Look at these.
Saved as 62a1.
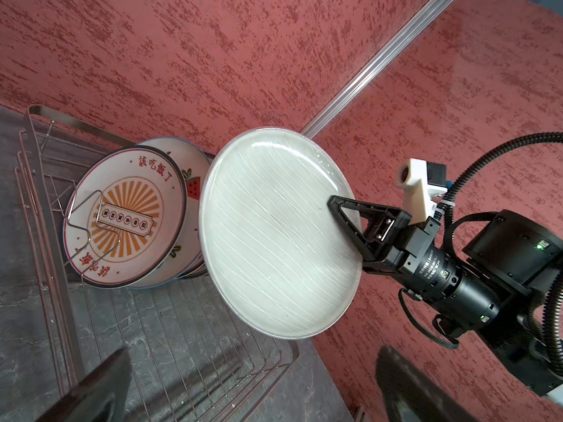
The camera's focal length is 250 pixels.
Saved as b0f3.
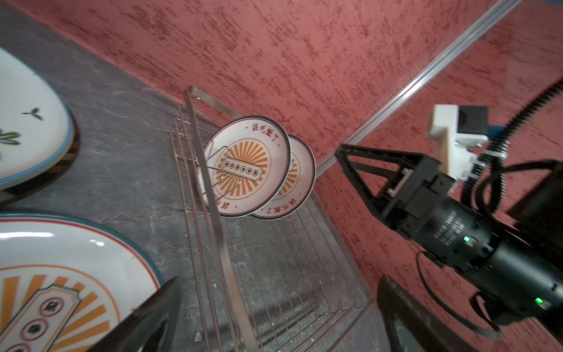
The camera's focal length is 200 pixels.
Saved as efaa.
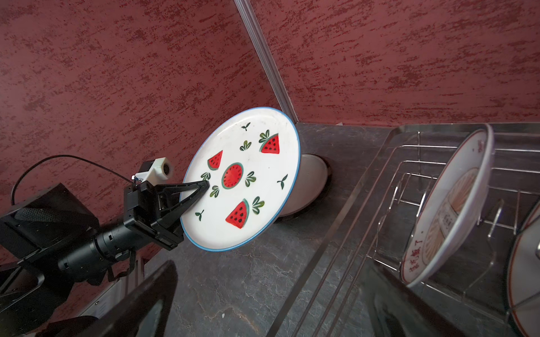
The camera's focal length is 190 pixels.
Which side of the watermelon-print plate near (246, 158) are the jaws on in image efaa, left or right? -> right
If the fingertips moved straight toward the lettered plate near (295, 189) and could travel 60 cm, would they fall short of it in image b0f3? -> no
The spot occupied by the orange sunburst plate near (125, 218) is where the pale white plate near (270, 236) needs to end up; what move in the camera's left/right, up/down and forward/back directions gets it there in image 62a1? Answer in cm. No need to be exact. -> left: 19 / up: 2 / forward: 7
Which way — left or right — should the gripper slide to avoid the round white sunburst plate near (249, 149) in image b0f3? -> right
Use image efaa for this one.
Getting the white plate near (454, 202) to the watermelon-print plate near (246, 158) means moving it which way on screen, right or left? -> left
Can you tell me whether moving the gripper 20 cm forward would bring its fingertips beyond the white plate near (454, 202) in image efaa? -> yes
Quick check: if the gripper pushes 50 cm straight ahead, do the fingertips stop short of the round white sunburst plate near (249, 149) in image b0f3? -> no
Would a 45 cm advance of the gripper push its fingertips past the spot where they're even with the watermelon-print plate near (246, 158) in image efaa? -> yes
